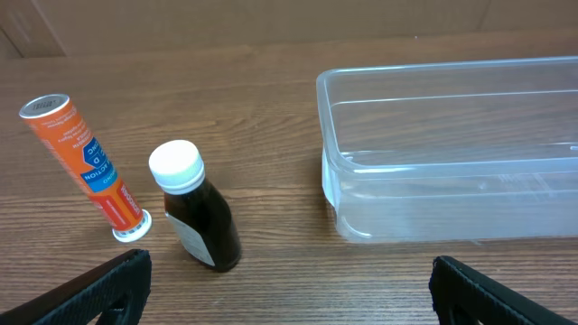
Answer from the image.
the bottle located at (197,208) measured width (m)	0.038
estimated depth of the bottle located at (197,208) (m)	0.189
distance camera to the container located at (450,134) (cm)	32.1
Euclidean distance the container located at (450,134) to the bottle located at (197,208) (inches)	10.9
